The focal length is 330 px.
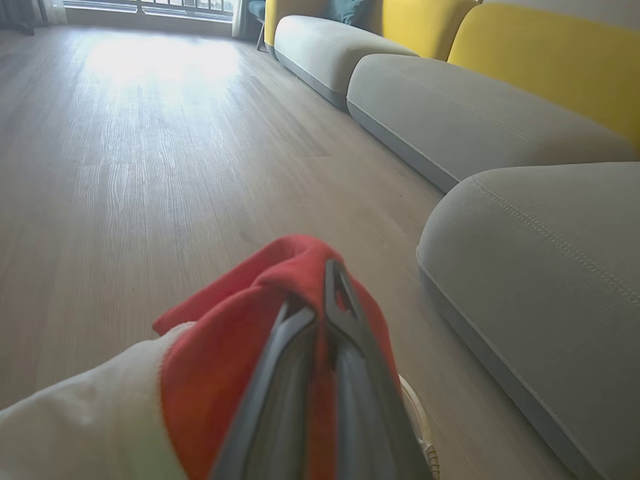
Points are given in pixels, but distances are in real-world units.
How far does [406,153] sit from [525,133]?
514 millimetres

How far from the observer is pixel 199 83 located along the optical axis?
1.892 m

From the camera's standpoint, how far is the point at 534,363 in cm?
51.2

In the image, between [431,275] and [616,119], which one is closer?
[431,275]

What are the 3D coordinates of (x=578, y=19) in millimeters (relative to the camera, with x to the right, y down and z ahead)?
(1042, -894, 1209)

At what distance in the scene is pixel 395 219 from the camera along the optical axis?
1083 millimetres

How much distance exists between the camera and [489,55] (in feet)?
5.137

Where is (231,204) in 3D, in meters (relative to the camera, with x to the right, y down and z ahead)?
(-0.275, -0.110, 1.014)

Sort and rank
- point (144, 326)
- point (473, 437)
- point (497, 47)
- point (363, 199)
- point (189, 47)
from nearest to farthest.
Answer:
point (473, 437), point (144, 326), point (363, 199), point (497, 47), point (189, 47)

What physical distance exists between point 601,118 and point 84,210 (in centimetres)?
176.0

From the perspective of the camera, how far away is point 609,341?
41.4 cm

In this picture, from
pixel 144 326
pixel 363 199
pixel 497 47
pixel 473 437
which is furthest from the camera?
pixel 497 47

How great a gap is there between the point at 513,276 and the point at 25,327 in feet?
2.906

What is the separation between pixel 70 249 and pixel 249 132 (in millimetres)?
887

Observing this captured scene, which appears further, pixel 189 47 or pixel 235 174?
pixel 189 47

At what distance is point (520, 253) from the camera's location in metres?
0.519

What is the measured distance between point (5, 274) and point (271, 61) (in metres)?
2.399

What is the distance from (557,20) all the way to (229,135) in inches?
57.85

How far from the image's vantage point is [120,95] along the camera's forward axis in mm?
1568

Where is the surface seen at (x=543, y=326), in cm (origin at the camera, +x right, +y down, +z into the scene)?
(34.6, 13.4, 49.2)

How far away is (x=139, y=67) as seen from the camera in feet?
6.449

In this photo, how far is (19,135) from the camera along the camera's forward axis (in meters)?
1.143

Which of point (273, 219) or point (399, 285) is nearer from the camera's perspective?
point (399, 285)
